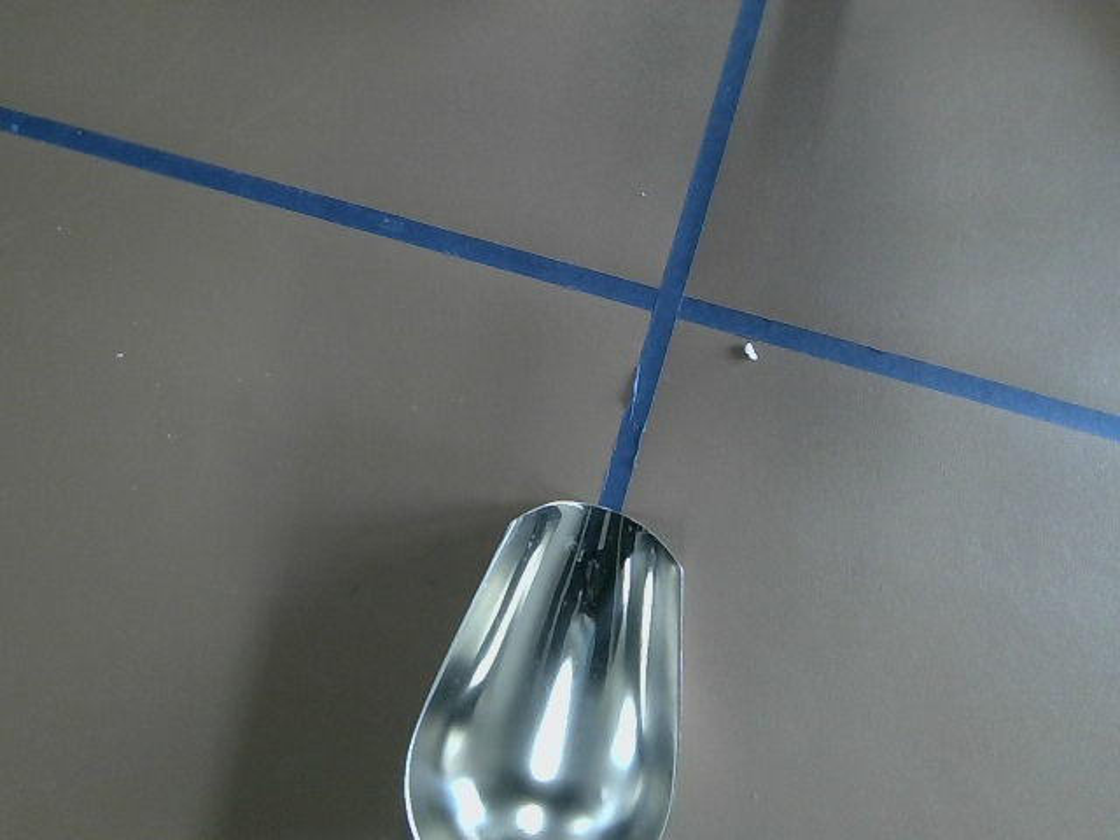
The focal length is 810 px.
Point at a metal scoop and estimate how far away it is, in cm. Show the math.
Position in the image: (550, 718)
Opposite edges: (440, 671), (679, 671)
Size in the image = 679 - 440 = 239 px
True size ≈ 9.3 cm
Distance = focal length * true size / size in the image = 810 * 9.3 / 239 = 31.5 cm
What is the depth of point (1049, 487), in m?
0.333
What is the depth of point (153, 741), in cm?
33.2
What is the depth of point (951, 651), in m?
0.331
